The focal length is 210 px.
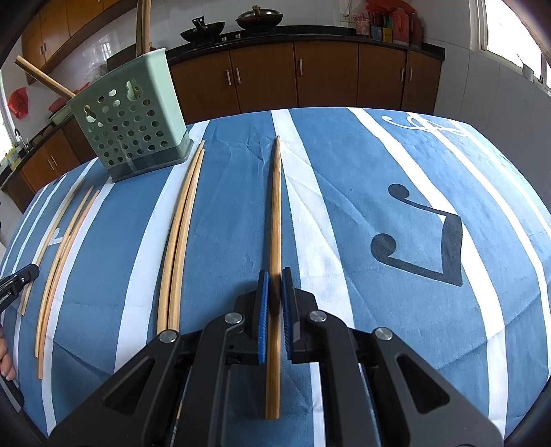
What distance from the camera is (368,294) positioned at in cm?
11.7

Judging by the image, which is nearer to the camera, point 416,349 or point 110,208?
point 416,349

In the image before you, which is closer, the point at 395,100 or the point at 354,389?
the point at 354,389

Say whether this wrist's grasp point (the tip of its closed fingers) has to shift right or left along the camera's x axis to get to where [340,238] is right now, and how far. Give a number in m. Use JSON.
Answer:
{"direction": "right", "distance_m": 0.045}

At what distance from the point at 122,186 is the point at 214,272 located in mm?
201

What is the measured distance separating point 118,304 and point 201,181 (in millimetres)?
143

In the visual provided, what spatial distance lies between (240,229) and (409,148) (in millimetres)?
233

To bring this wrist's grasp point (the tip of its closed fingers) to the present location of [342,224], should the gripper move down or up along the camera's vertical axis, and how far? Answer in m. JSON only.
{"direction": "up", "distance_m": 0.036}

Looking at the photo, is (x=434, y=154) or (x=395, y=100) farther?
(x=395, y=100)

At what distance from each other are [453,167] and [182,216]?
0.321 m

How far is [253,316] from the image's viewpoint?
0.083 m

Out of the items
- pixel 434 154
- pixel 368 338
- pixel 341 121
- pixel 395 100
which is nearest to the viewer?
pixel 368 338

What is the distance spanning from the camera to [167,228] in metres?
0.168

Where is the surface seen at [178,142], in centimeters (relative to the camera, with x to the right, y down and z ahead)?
(-11.5, -9.7, 22.2)

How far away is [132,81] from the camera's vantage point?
0.466 ft

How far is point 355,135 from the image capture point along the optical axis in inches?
9.71

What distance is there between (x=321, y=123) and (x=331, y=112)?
0.165 feet

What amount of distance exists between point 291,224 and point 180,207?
0.099 m

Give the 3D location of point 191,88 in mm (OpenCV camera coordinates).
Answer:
(-523, -844, 1055)

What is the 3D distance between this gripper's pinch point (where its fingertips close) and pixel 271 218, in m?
0.054

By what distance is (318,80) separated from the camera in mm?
1097

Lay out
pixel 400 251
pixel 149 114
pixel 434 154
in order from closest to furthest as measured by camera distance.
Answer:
pixel 400 251, pixel 149 114, pixel 434 154

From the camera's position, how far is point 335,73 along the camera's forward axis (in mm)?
1058

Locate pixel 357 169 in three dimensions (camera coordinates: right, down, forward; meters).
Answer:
(0.083, -0.055, 0.199)

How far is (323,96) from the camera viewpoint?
1186 millimetres

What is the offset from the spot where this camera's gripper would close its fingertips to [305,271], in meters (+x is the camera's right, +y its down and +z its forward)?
(0.018, -0.006, 0.004)

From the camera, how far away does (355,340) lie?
7.0 centimetres
